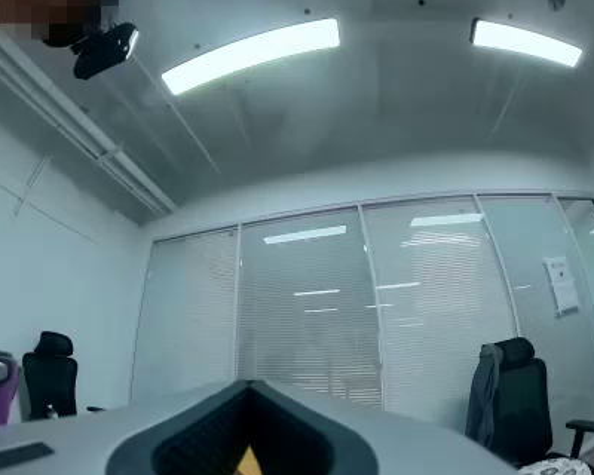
Does point x=413, y=227 sit beyond the 3.1 m mark from the camera? No
How far does point x=76, y=285 lie from the point of view of this shot (metres)? Tell me briefly. The z-distance from the camera to point x=76, y=285 is 1.40 m.
Are the camera and point x=51, y=321 less than 2.5 m apart? Yes
Find the distance between point x=266, y=349 and the camera. I need it in metres. Answer in a sentence. The distance from the camera to point x=266, y=349 comes out to 1.54 m.
Find the depth of point x=415, y=290. I need it in metres. Answer in a sentence. Relative to the camera, point x=415, y=290 sits at a depth of 1.59 m.
From where this photo was taken, how far away is point x=276, y=175 (metres)? Answer in a sentence. The distance from the camera to point x=276, y=175 comes out to 2.34 m.
Report the depth value at point x=333, y=101. I need it in metres. Tell me briefly. The z-distance from the camera to point x=333, y=101 is 2.43 m.
Estimate the distance that separates point x=266, y=349 and point x=413, y=227. I need it in metres. Answer in a sentence. The actual distance between point x=266, y=349 and point x=413, y=227 is close to 1.54 m.
